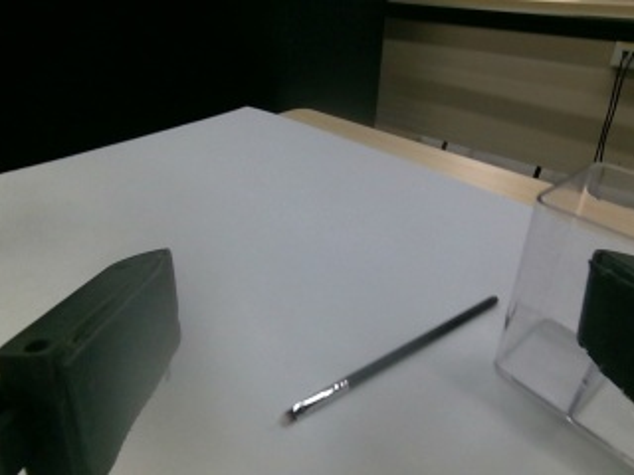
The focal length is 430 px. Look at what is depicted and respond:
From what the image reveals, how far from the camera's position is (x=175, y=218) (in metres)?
0.37

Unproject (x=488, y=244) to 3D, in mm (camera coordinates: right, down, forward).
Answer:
(128, 5, 313)

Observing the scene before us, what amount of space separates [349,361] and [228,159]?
300 mm

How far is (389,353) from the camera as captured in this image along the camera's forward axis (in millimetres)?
235

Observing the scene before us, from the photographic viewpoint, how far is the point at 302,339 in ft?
0.81

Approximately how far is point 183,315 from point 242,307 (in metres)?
0.04

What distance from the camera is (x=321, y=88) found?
3.868 ft

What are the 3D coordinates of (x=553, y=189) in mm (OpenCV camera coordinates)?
(100, -20, 176)

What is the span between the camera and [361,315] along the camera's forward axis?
260mm

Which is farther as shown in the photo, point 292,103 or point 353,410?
point 292,103

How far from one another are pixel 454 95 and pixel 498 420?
4.913 ft

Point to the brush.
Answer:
(397, 357)

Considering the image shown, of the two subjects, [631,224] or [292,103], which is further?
[292,103]

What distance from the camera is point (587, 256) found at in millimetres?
159

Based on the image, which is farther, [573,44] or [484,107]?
[484,107]

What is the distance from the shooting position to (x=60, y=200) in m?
0.40

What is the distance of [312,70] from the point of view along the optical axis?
1128 mm

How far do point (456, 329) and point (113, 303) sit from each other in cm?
21.8

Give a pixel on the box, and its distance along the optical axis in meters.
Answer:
(557, 268), 0.171 meters
